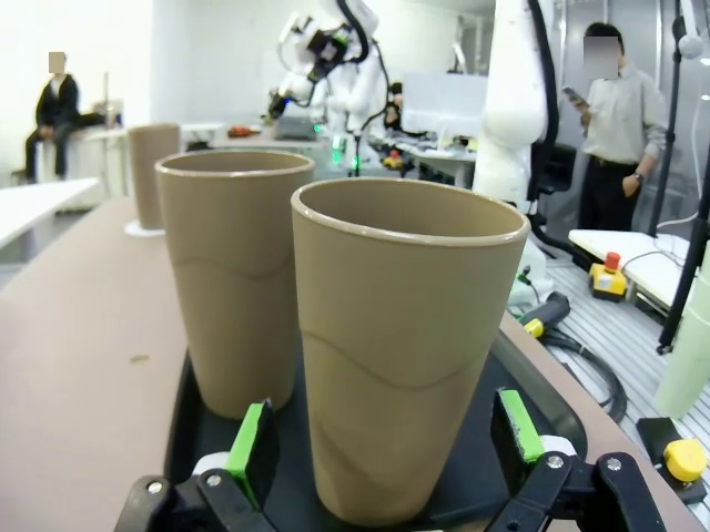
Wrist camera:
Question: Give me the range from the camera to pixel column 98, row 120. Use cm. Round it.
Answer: 313 cm

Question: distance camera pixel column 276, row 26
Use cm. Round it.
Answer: 383 cm

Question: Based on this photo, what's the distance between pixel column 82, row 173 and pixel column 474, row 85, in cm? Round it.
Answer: 334 cm

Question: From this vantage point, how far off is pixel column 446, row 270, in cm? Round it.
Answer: 11 cm

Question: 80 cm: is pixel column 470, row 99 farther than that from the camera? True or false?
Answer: true

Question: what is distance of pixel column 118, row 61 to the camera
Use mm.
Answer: 2871 mm

